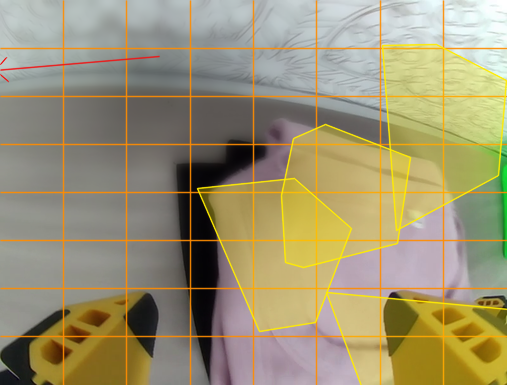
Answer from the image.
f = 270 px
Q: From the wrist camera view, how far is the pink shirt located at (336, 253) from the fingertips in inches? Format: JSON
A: {"answer_in": 3.4}
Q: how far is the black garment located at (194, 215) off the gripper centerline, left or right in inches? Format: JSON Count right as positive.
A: {"right_in": -1.8}
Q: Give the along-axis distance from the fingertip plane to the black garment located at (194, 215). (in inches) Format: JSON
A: {"answer_in": 3.1}
